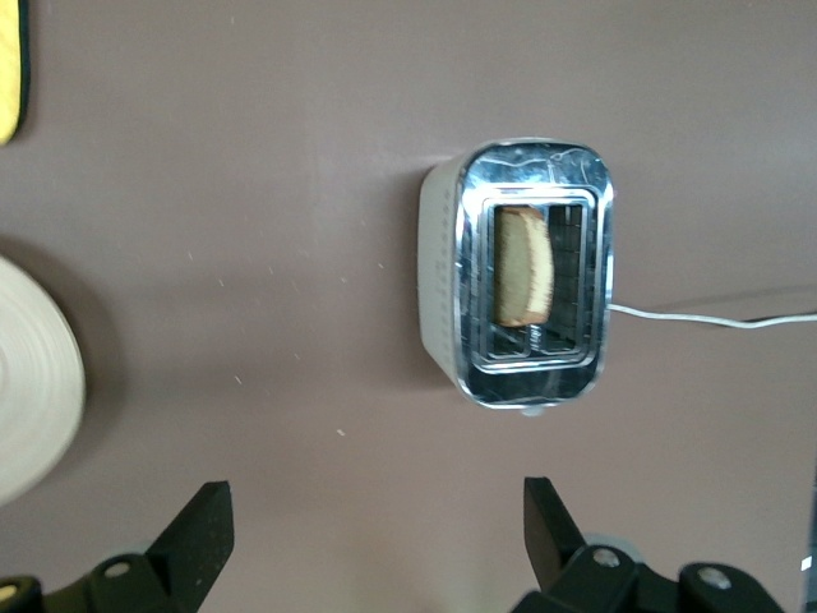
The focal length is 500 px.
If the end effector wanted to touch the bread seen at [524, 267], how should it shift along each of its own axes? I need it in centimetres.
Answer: The fingertips will meet the bread seen at [524, 267] after a gripper-frame move of 10.9 centimetres to the right, 6.4 centimetres up and 26.5 centimetres forward.
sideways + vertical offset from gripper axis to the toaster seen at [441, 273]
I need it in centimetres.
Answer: Shift 4.3 centimetres to the right and 5.6 centimetres up.
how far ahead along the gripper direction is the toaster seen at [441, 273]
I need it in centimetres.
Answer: Roughly 32.9 centimetres.
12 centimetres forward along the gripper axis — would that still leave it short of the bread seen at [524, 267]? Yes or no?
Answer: Yes.
